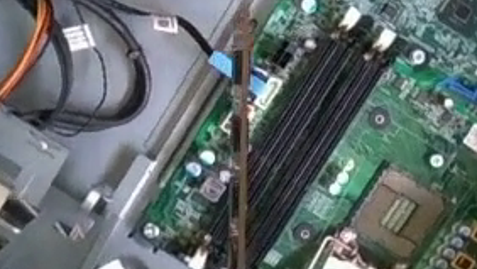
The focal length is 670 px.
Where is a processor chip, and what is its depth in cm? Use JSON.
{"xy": [401, 212], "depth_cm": 36.9}
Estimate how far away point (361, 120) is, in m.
0.36
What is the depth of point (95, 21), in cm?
36.9
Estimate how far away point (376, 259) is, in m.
0.37
